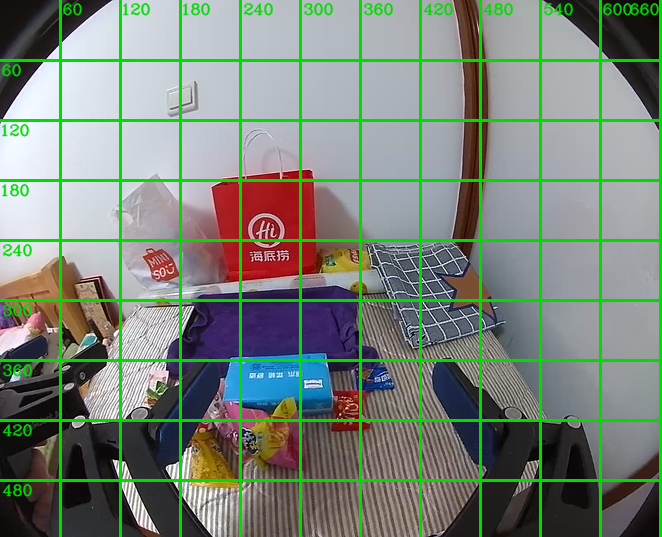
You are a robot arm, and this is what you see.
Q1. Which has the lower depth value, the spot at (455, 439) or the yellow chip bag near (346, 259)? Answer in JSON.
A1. {"result": "spot at (455, 439)"}

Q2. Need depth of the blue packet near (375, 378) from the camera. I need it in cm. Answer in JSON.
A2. {"result_cm": 39.6}

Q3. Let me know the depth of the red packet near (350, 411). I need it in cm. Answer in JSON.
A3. {"result_cm": 33.9}

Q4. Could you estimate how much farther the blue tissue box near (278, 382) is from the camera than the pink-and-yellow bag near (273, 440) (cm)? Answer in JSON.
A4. {"result_cm": 7.4}

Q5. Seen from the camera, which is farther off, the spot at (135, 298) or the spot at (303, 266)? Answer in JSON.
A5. {"result": "spot at (135, 298)"}

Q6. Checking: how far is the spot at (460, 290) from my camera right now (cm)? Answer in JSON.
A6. {"result_cm": 56.1}

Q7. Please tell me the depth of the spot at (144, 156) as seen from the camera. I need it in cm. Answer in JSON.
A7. {"result_cm": 51.2}

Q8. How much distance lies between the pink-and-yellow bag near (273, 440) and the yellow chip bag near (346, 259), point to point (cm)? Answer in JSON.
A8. {"result_cm": 49.6}

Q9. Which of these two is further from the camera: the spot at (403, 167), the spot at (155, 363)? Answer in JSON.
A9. {"result": "spot at (403, 167)"}

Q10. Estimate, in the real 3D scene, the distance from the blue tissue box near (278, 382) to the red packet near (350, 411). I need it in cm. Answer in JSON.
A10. {"result_cm": 11.2}

